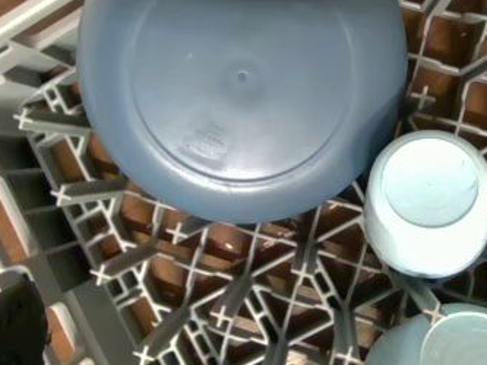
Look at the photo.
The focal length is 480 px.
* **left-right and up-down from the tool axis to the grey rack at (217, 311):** 3.6 centimeters to the left; 15.9 centimeters down
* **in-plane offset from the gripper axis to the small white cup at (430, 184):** 7.5 centimeters to the right; 3.8 centimeters down
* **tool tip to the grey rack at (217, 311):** 23.6 centimeters
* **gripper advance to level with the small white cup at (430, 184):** 12.5 centimeters
